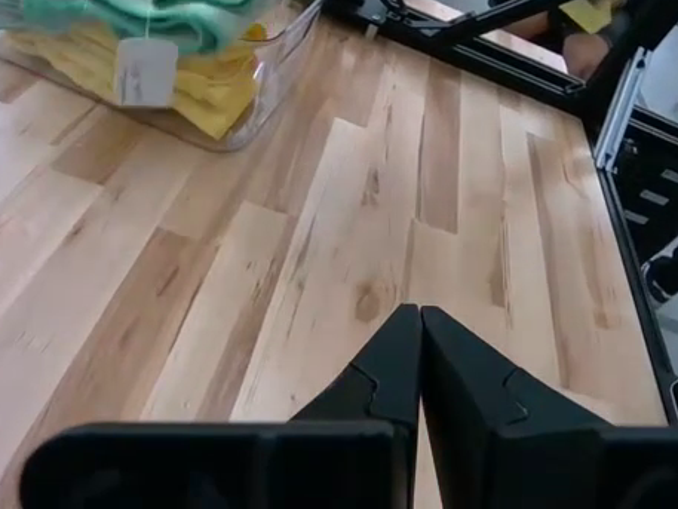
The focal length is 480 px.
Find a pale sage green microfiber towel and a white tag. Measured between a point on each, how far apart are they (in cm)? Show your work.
Pale sage green microfiber towel: at (196, 11), depth ≈ 32.0 cm
White tag: at (147, 55), depth ≈ 32.0 cm
Gap in the image plane ≈ 4.4 cm
Depth gap = 32.0 - 32.0 = 0.0 cm
Distance = √(gap in the image plane² + depth gap²) = √(4.4² + 0.0²) = 4.4 cm
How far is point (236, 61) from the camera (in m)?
0.36
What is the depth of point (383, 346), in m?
0.08
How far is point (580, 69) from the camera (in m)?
0.69
